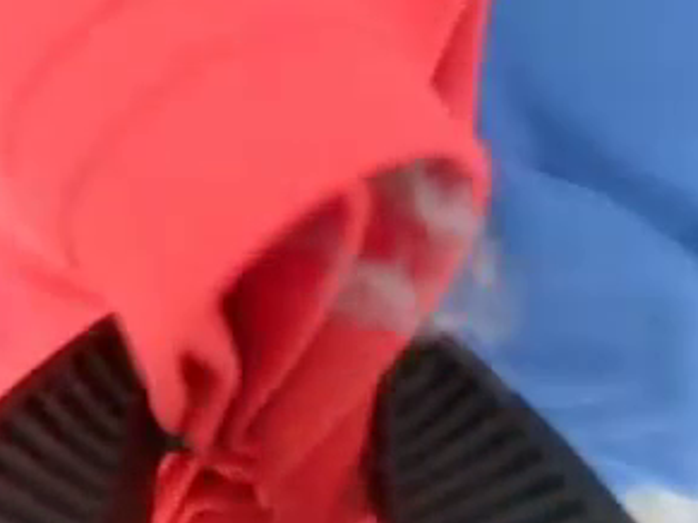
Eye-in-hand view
Prompt: 6.5 cm — is the blue shirt @ <680, 94> closer than that to the camera? Yes or no?
Response: No.

Prompt: Estimate how far from the lens the point at <392, 392> is. (Unit: cm)
Response: About 11.3 cm.

Prompt: Need to know the nearer one: the point at <536, 82> or the point at <164, 317>.
Response: The point at <164, 317>.

